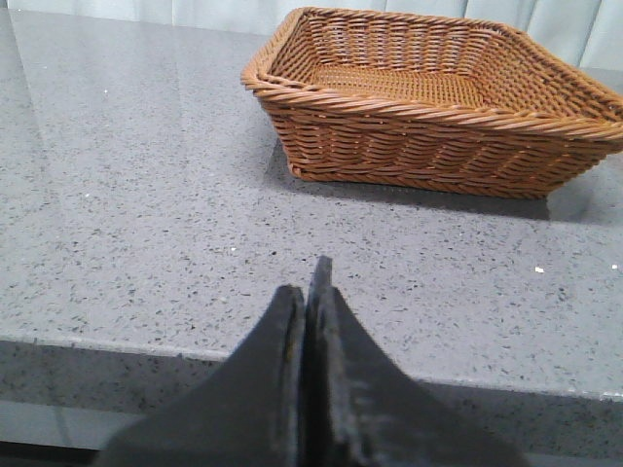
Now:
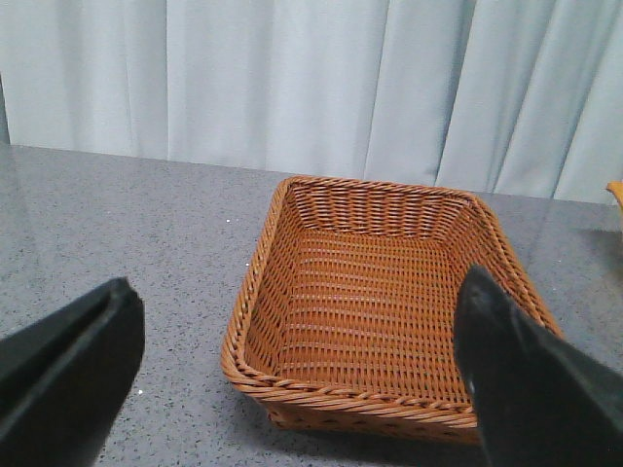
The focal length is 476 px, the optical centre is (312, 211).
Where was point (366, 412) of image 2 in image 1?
[404, 110]
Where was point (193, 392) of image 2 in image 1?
[209, 155]
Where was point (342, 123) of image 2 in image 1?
out of view
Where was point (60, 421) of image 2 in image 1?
on the gripper
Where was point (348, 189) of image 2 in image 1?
[368, 20]
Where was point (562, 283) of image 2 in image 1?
hidden
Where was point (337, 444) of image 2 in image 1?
[365, 192]
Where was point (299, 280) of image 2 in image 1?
hidden
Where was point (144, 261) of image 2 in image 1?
[151, 80]
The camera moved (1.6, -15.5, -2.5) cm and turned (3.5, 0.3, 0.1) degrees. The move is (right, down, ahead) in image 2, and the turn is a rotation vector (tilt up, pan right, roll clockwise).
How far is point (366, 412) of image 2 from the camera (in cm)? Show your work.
Match in image 1: (404, 110)
Lens distortion: small
With the camera's turn undone = (404, 110) rotated by (-3.5, -0.3, -0.1) degrees = (400, 140)
Parallax in y = 140 − 412 = -272 px
Pixels from centre = 140 − 211 = -71 px
Depth = (focal length × move down − pixels from centre × move ahead) / parallax = (476 × (-15.5) − (-71) × (-2.5)) / (-272) = (-7378 − 177.5) / (-272) = -7555.5 / (-272) = 27.8 cm
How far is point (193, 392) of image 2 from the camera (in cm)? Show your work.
Match in image 1: (209, 155)
Lens distortion: small
With the camera's turn undone = (209, 155) rotated by (-3.5, -0.3, -0.1) degrees = (207, 184)
Parallax in y = 184 − 392 = -208 px
Pixels from centre = 184 − 211 = -27 px
Depth = (focal length × move down − pixels from centre × move ahead) / parallax = (476 × (-15.5) − (-27) × (-2.5)) / (-208) = (-7378 − 67.5) / (-208) = -7445.5 / (-208) = 35.8 cm
